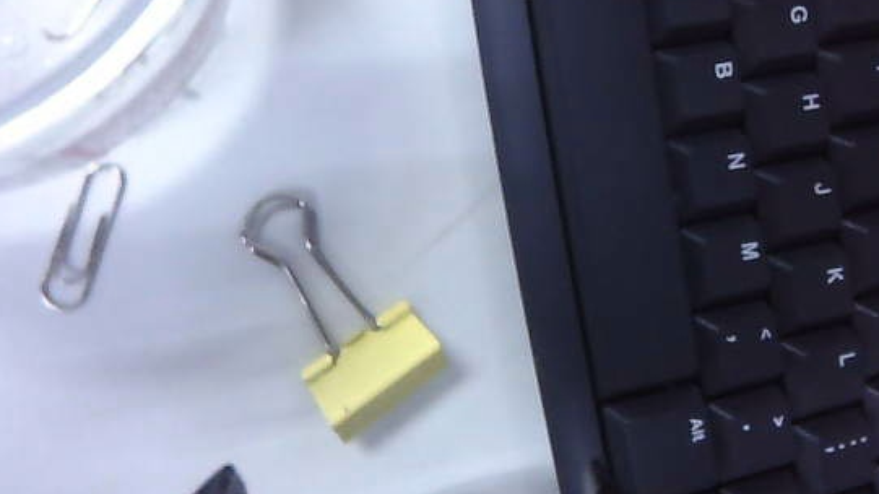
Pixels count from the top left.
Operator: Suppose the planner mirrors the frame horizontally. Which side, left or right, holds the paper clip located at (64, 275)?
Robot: Right
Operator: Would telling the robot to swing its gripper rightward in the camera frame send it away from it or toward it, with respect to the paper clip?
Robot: Away from it
